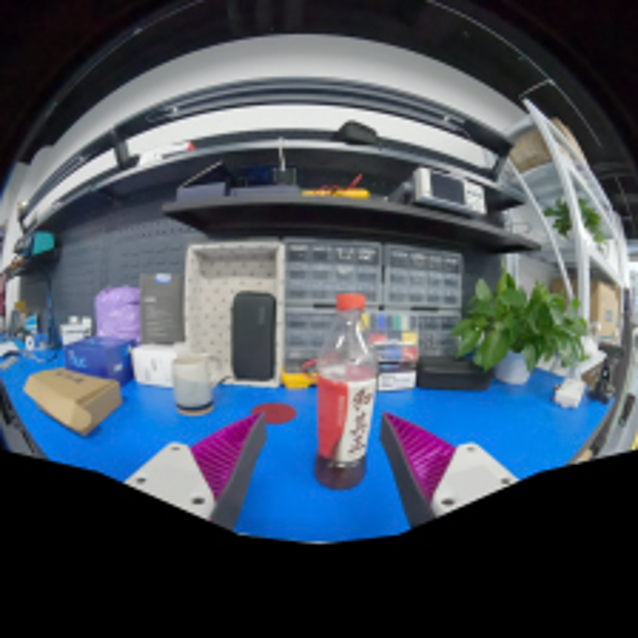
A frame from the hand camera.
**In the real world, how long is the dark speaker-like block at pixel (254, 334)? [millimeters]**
217 mm

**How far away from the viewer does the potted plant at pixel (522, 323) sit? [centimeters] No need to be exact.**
49 cm

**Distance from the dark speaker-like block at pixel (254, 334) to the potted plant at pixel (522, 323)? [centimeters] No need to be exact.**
69 cm

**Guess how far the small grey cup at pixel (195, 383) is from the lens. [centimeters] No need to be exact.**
39 cm

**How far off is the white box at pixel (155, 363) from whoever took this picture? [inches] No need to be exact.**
20 in

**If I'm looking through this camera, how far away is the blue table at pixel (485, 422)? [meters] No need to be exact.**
0.38 m

